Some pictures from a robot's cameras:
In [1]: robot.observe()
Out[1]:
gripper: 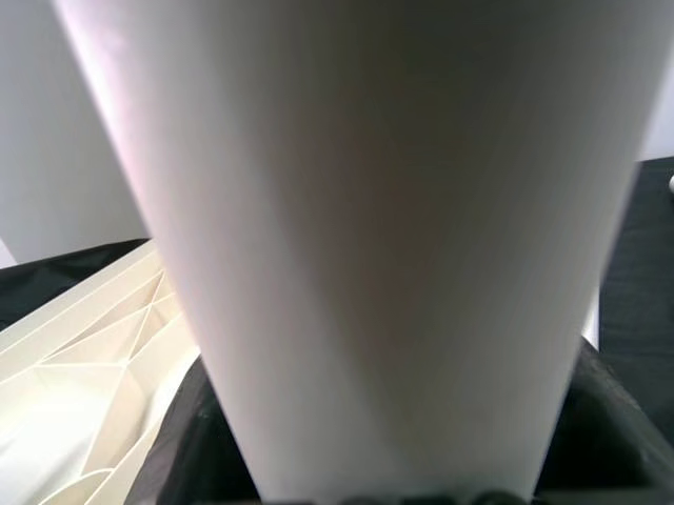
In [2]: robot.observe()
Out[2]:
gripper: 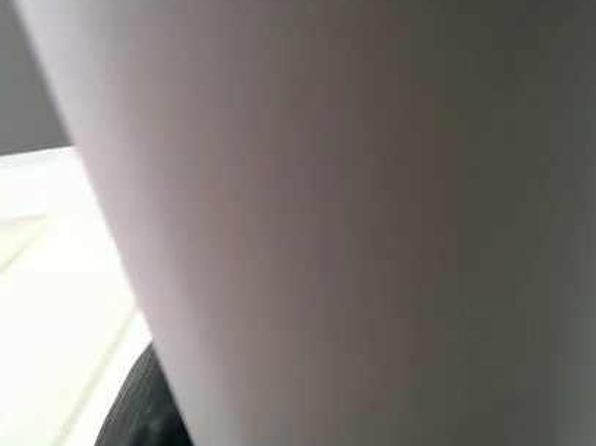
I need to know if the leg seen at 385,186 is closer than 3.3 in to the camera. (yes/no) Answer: yes
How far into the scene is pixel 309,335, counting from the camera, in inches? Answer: 2.0
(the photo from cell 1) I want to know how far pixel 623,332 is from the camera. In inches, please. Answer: 10.3
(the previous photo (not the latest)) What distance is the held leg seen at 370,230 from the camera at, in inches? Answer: 1.7
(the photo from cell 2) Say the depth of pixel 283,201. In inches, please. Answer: 1.8
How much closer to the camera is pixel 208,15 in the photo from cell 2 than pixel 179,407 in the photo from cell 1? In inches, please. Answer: 1.0
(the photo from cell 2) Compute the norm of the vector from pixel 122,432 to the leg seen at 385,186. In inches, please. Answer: 1.6
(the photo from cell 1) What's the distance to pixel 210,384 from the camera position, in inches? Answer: 2.7
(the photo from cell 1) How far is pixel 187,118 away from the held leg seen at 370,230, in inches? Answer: 0.8
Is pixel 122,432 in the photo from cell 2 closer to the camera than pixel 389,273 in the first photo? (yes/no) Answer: no
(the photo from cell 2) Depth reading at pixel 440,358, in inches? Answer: 2.0
